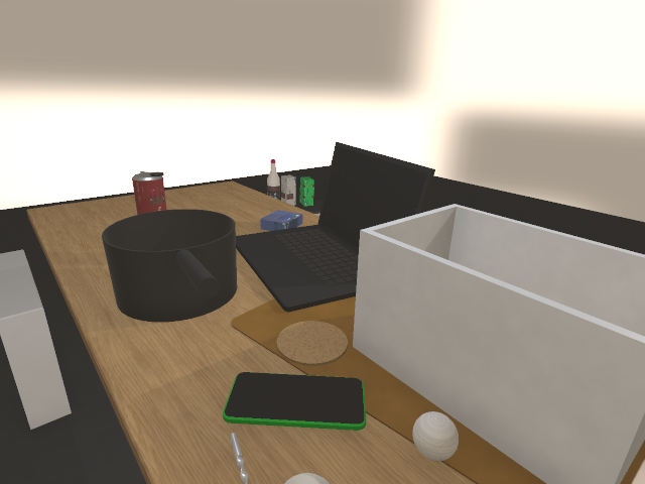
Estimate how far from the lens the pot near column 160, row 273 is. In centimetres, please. 56.4
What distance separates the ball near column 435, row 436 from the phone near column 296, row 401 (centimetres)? 15.1
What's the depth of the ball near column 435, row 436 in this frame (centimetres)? 36.7
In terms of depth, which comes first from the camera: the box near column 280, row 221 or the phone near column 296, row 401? phone
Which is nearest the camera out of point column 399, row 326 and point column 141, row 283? point column 399, row 326
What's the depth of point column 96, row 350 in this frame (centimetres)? 53.0
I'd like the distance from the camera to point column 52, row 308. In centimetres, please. 224.3
